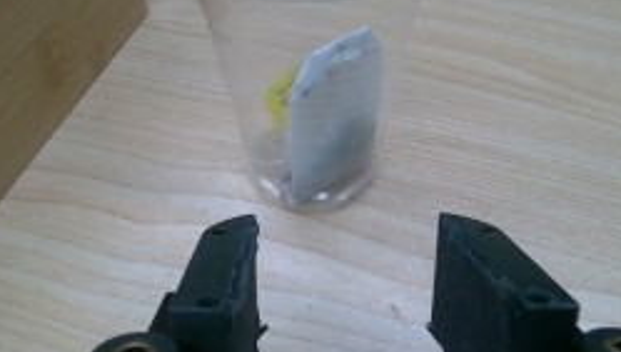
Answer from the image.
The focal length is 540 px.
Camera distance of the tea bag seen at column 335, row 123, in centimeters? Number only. 16.8
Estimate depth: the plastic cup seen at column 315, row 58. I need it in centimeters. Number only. 14.2
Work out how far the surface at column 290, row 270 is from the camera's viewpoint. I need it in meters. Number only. 0.180
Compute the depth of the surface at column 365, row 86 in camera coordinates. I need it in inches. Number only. 6.3
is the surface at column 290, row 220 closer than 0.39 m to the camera Yes
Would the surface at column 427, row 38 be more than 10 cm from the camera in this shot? Yes
